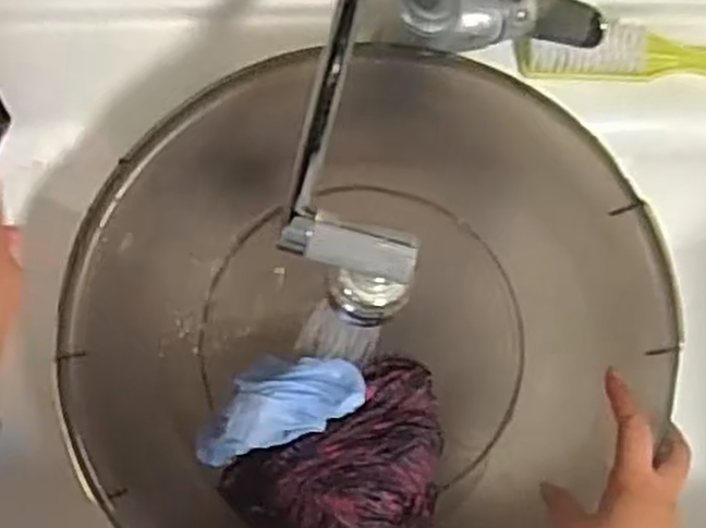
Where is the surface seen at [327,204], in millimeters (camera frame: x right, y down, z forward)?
(-20, -43, 662)

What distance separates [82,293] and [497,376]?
0.329m

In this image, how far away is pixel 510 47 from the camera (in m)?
0.648

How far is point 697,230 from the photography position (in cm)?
72.5

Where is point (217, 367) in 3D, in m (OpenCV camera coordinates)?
(-0.106, 0.082, 0.659)

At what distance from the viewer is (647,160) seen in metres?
0.737

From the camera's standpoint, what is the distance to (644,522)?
1.535 ft

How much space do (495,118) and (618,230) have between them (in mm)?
108

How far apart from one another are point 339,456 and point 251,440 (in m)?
0.063

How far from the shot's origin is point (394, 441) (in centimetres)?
59.2

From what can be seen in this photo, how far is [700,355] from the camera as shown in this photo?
0.731 meters

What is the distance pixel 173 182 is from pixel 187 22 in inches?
5.17

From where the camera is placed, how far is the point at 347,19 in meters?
0.468

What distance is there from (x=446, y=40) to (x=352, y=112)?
7.6 centimetres

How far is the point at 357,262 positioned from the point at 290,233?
0.126ft

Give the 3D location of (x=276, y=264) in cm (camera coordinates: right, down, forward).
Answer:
(-6.0, 0.2, 66.5)

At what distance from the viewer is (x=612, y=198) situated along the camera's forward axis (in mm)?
541

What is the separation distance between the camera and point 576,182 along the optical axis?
0.557 meters
